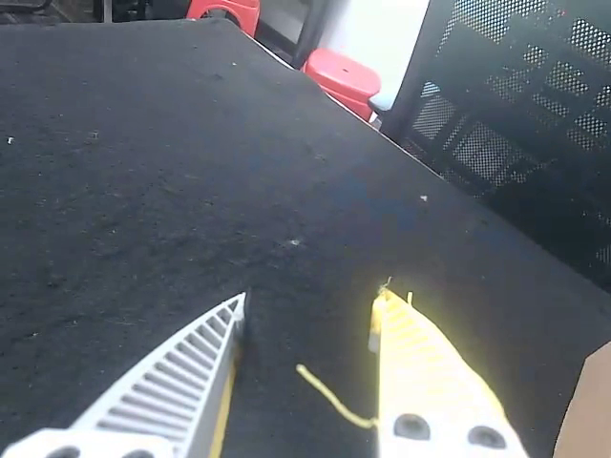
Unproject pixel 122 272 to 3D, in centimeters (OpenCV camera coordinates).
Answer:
(-9.2, 2.6, 23.1)

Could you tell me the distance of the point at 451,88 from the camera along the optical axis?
53.0 centimetres

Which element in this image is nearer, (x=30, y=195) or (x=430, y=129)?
(x=30, y=195)

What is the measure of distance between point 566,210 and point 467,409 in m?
0.545

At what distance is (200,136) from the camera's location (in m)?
0.334

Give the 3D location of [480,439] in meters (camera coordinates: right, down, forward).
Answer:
(0.033, 0.038, 0.077)

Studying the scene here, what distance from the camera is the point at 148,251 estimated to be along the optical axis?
0.246 meters

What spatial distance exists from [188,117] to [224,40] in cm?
15.8

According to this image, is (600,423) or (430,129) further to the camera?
(430,129)

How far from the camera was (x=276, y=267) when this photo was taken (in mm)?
271

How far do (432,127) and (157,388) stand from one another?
0.547 m

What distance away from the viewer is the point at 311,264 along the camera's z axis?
0.931 ft

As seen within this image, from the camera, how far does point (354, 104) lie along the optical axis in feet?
2.988

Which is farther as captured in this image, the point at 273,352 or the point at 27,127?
the point at 27,127

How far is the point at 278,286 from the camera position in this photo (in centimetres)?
26.2

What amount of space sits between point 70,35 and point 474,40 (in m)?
0.413

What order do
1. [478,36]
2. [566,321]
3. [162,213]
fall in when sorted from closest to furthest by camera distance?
[162,213]
[566,321]
[478,36]

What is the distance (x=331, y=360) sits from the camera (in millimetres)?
241

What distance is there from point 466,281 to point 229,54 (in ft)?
1.023

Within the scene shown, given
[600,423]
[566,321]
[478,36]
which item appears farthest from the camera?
[478,36]

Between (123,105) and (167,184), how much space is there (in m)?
0.087

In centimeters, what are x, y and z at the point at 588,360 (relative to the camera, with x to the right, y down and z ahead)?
(19.3, 9.0, 28.4)

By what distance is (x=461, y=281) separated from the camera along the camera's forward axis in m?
0.328
